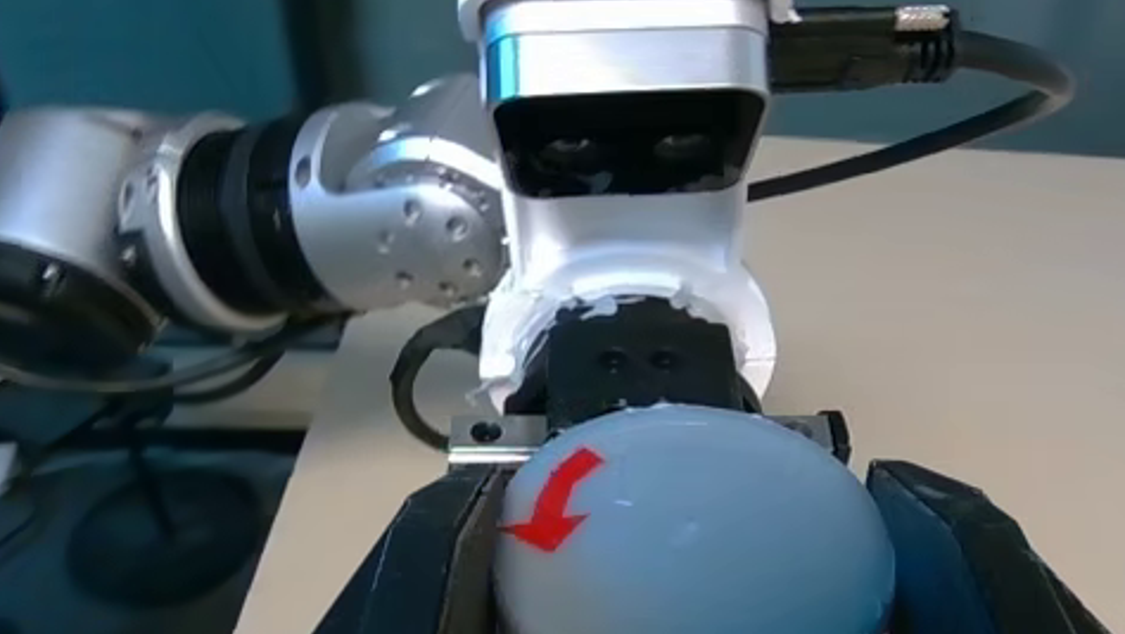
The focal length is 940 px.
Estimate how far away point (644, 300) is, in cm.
20.3
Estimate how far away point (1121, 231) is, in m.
0.643
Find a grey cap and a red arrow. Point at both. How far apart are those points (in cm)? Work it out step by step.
Grey cap: pixel (694, 559), depth ≈ 11.5 cm
Red arrow: pixel (547, 528), depth ≈ 12.0 cm
Difference in the image plane ≈ 1.9 cm
Depth difference = 12.0 − 11.5 = 0.5 cm
Straight-line distance = √(difference in the image plane² + depth difference²) = √(1.9² + 0.5²) = 2.0 cm
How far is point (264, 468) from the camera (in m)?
1.400
